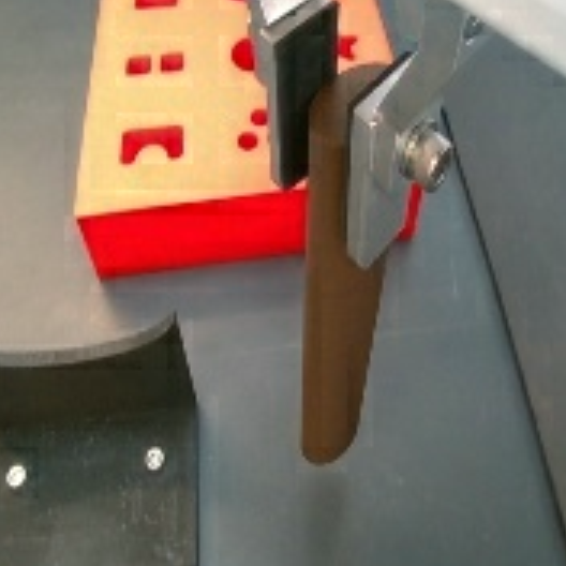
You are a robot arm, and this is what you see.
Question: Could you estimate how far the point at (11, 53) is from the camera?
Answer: Around 47.4 centimetres

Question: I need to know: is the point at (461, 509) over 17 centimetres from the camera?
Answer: Yes

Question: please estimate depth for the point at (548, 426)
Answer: Around 29.0 centimetres

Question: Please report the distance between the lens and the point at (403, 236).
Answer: Around 37.0 centimetres

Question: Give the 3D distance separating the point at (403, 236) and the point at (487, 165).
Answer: Around 7.9 centimetres

